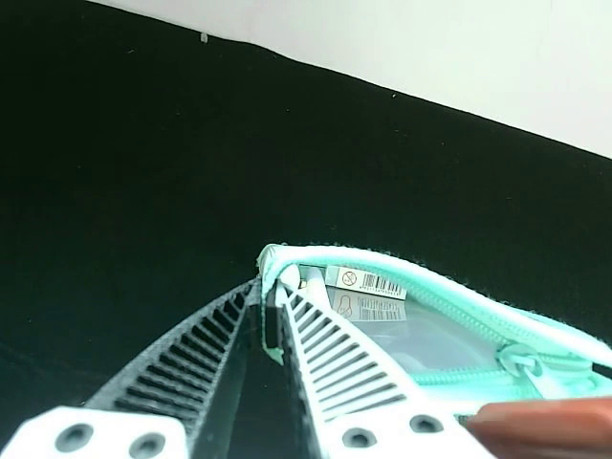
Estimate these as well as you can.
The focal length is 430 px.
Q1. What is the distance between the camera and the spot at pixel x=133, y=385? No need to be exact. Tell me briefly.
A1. Roughly 88 millimetres from the viewpoint.

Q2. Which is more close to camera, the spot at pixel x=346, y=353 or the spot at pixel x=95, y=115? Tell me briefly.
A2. Closer: the spot at pixel x=346, y=353

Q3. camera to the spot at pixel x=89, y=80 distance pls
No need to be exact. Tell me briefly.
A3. Depth: 283 millimetres.

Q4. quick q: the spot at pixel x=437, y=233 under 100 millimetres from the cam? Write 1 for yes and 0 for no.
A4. 0

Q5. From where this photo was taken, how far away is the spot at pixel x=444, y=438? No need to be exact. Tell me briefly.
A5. That's 75 millimetres.

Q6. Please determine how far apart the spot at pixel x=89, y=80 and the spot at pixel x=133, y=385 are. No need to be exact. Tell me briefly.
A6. Straight line: 257 millimetres.

